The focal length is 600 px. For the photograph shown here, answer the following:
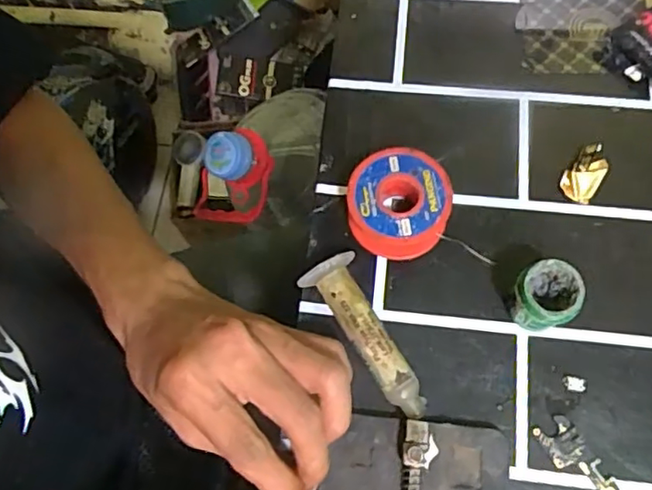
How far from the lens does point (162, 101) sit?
124.6 centimetres

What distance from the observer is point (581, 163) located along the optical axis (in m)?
0.334

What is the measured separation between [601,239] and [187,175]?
85.6 centimetres

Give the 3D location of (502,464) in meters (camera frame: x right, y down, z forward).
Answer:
(0.084, 0.104, 0.285)

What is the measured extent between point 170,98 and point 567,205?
3.454 feet

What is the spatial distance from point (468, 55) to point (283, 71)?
0.818 meters

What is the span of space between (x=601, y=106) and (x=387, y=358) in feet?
0.656

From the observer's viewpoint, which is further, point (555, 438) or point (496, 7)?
point (496, 7)

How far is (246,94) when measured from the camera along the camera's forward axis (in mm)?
1111

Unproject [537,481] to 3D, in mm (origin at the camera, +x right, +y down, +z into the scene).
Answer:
(101, 113, 289)

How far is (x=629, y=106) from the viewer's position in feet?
1.158

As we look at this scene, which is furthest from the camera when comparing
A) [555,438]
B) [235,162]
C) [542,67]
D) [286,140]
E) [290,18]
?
[290,18]

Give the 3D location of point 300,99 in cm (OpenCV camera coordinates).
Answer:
(-3.7, -20.6, 85.2)

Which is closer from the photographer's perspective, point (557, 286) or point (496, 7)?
point (557, 286)

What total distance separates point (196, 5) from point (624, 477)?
111.2 centimetres

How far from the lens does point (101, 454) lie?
1.315ft

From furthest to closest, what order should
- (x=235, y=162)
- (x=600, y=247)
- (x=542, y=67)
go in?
(x=235, y=162)
(x=542, y=67)
(x=600, y=247)

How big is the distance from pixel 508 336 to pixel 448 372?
1.45 inches

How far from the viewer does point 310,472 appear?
0.272 m

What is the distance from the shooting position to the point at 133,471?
1.347 ft

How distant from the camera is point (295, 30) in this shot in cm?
115.5

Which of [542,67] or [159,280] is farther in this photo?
[542,67]

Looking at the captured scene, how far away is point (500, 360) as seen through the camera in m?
0.309
